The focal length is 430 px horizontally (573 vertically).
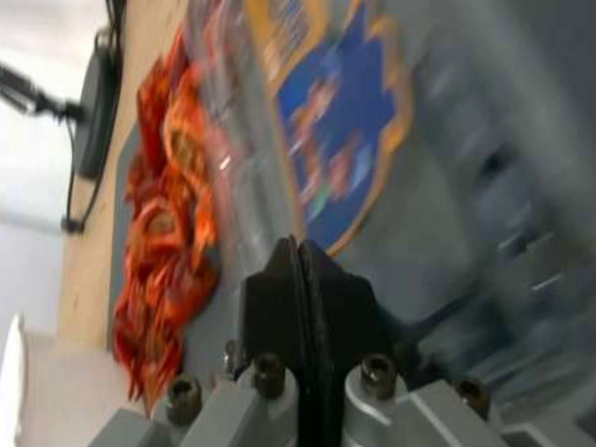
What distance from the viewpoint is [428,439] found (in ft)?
0.243

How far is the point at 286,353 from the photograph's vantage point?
99mm

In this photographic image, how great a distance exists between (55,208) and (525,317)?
1.123 m

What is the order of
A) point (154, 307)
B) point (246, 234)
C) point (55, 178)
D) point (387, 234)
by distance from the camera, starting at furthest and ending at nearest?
point (55, 178)
point (154, 307)
point (246, 234)
point (387, 234)

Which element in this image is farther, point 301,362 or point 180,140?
point 180,140

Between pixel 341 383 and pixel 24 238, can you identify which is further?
pixel 24 238

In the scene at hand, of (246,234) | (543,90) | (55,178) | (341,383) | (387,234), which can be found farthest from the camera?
(55,178)

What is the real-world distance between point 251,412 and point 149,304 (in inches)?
8.23

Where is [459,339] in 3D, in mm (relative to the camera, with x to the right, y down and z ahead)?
(45, 25, 124)

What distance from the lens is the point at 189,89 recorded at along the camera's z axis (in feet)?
0.870

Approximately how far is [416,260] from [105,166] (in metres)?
0.496

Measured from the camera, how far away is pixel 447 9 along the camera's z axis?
0.147 m

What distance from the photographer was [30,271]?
3.360 ft

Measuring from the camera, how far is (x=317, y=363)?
0.102 m

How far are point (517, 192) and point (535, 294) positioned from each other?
21mm

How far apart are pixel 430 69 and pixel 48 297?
3.711 ft

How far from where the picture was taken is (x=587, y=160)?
108 mm

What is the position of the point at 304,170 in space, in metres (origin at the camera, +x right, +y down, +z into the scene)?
(0.003, -0.017, 0.189)

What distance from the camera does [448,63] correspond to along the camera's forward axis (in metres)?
0.144

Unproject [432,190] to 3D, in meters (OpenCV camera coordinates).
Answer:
(0.042, -0.007, 0.140)

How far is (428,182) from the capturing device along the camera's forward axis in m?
0.142

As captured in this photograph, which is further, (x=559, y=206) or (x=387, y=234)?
(x=387, y=234)
